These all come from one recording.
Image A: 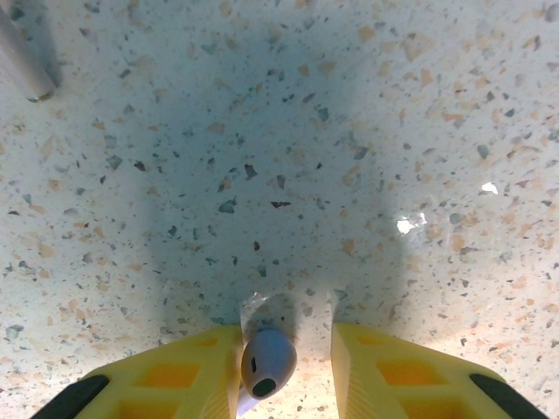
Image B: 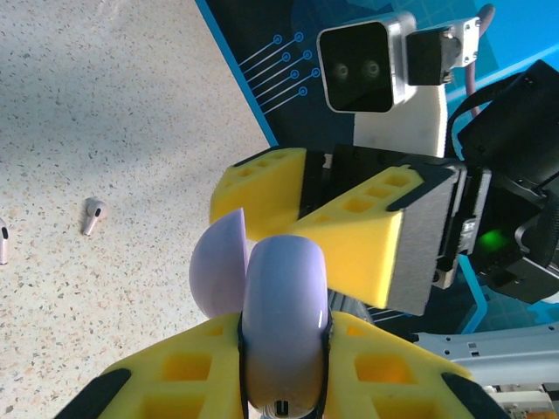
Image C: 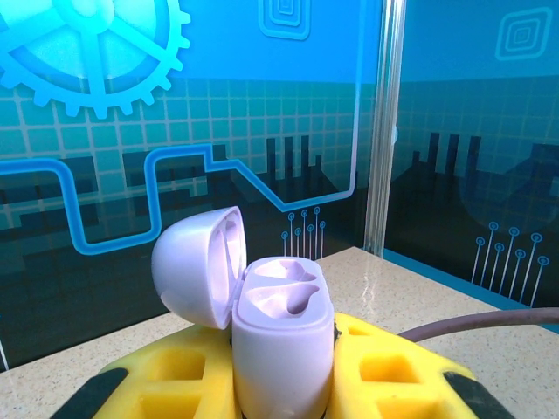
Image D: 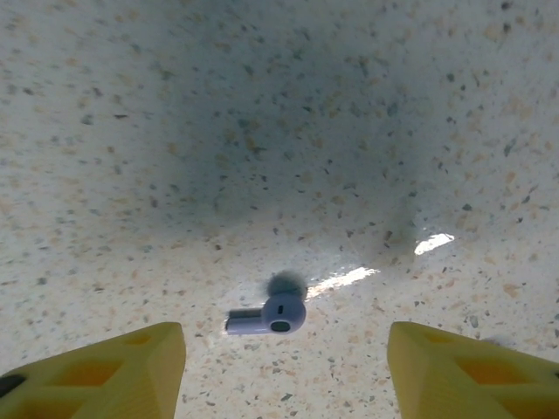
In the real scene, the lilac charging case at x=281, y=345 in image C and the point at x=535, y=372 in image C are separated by 58.7 centimeters, point to point.
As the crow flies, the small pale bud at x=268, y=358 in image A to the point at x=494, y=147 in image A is 7.1 centimeters.
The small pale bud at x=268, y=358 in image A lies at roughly 8.4 centimeters from the camera.
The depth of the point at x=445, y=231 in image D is 11.1 centimeters.
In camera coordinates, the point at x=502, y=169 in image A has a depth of 7.4 centimeters.
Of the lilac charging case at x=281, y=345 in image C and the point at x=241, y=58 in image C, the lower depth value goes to the lilac charging case at x=281, y=345 in image C.
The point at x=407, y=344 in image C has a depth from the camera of 6.6 centimeters.
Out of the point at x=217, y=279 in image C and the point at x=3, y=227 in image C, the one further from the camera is the point at x=3, y=227 in image C.
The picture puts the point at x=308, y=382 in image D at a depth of 13.8 centimeters.
